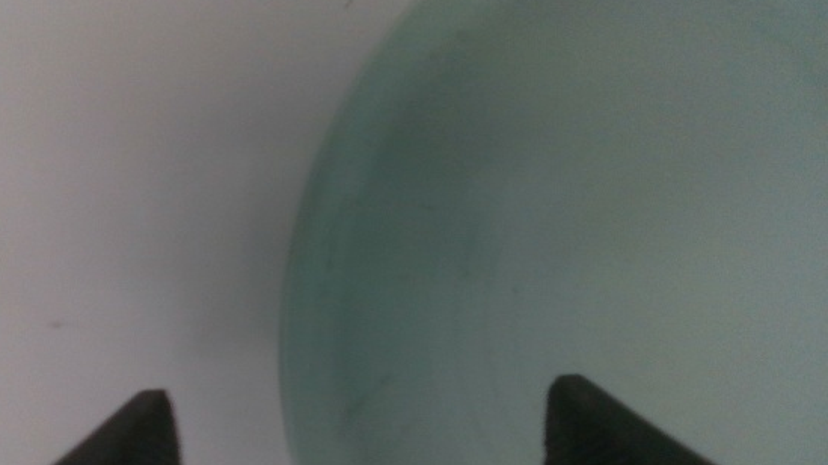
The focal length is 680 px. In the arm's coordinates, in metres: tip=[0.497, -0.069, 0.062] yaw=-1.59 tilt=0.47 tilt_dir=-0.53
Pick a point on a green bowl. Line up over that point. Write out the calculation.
Green bowl: pixel (564, 215)
Spot straight below the gripper: (332, 396)
Offset right in the picture ≈ 0.059 m
Offset up in the picture ≈ 0.039 m
Picture right, in the arm's axes = (cos(yaw), sin(yaw)) = (cos(-1.59), sin(-1.59)) = (-0.019, -1.000)
Picture up, in the arm's axes = (-sin(yaw), cos(yaw)) = (1.000, -0.019)
Move = offset right × picture right + offset up × picture up = 0.059 × (-0.019, -1.000) + 0.039 × (1.000, -0.019) = (0.038, -0.060) m
Goal = tip + move = (0.497, -0.069) + (0.038, -0.060) = (0.535, -0.129) m
Distance to move = √(0.038² + (-0.060)²) = 0.071 m
Lined up to begin with (within 0.02 m)? 0.071 ≥ 0.02, so no
